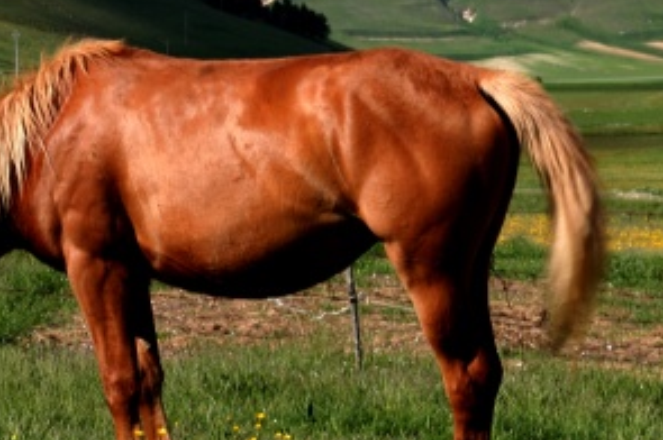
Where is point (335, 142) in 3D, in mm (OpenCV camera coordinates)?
(26, -443, 7934)

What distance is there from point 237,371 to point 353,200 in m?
4.96

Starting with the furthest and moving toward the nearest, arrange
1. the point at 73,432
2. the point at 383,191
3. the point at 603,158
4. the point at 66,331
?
the point at 603,158 > the point at 66,331 > the point at 73,432 > the point at 383,191

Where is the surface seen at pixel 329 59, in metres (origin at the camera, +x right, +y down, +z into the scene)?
(-0.01, -0.98, 8.43)

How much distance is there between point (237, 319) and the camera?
19036 mm

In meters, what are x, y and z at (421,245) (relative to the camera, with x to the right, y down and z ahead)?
(0.50, 0.14, 7.78)

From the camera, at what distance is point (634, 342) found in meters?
19.6

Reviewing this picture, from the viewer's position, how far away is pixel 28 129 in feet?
28.3

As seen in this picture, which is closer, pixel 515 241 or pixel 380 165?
pixel 380 165

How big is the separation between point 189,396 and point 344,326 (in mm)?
7799

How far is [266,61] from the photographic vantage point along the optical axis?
333 inches

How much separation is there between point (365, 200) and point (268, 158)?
63 centimetres

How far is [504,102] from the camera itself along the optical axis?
8.14 meters

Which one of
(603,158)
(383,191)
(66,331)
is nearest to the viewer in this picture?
(383,191)

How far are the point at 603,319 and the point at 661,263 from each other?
6124mm

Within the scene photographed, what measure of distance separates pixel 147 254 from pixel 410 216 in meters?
1.65

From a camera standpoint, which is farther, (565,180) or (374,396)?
(374,396)

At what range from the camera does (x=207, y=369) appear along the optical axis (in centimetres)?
1269

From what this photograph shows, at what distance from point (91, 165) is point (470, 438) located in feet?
9.04

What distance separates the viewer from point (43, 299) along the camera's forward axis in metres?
19.6

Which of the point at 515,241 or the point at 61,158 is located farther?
the point at 515,241

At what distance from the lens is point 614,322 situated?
71.1ft

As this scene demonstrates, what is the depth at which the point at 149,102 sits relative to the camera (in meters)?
8.41
